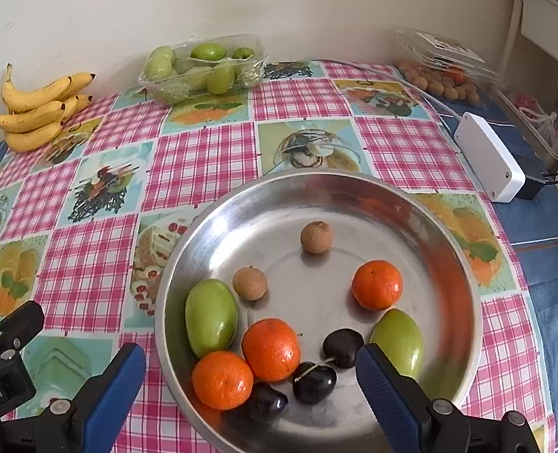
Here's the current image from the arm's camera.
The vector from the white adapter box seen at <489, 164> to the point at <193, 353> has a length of 355 mm.
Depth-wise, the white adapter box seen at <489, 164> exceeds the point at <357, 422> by 109 mm.
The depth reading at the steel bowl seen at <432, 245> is 217 mm.
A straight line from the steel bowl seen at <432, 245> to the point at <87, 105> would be 595 mm long.
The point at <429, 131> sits 338 mm from the camera.
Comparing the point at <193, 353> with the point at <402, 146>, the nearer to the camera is the point at <193, 353>.
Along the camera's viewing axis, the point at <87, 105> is 446 mm out.
